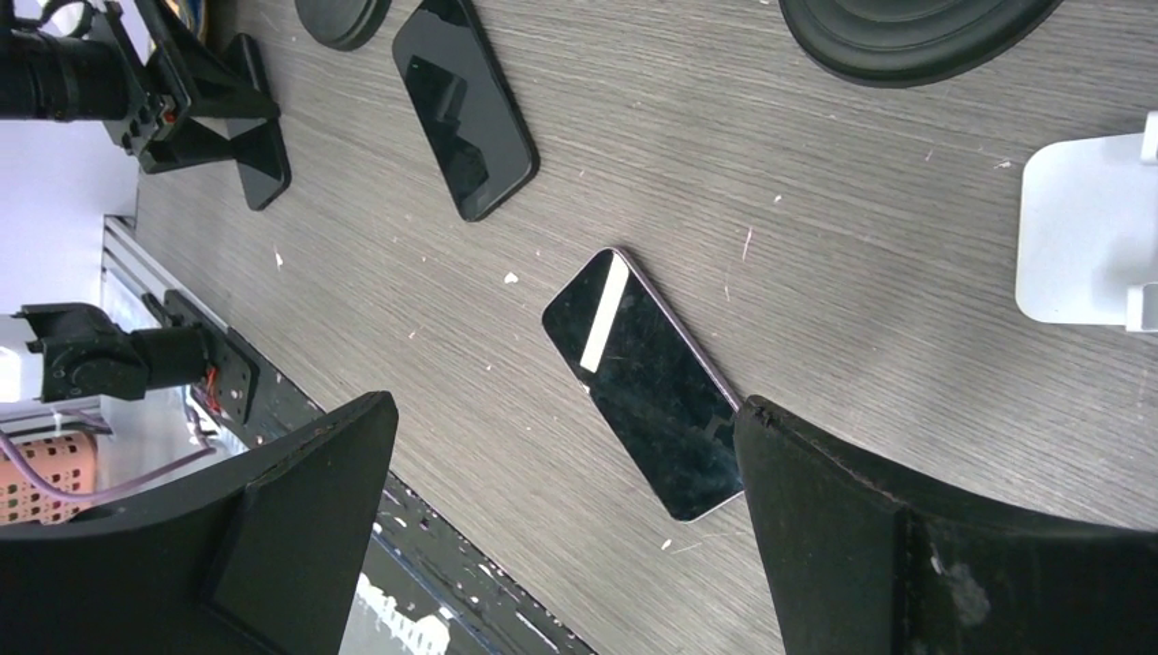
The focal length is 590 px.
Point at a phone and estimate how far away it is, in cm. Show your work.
Pixel: (665, 401)
Edge pixels: (579, 273), (731, 497)
Size in the image = √((731 - 579)² + (497 - 273)²) = 271 px
True size ≈ 14.5 cm
Distance = focal length · true size / size in the image = 590 · 14.5 / 271 = 31.6 cm
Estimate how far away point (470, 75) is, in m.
0.37
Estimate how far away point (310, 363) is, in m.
0.53
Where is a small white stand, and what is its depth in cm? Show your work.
Pixel: (1087, 239)
Edge pixels: (1086, 139), (1086, 324)
Size in the image = 324 - 139 = 185 px
True size ≈ 6.6 cm
Distance = focal length · true size / size in the image = 590 · 6.6 / 185 = 21.0 cm
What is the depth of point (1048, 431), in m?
0.23
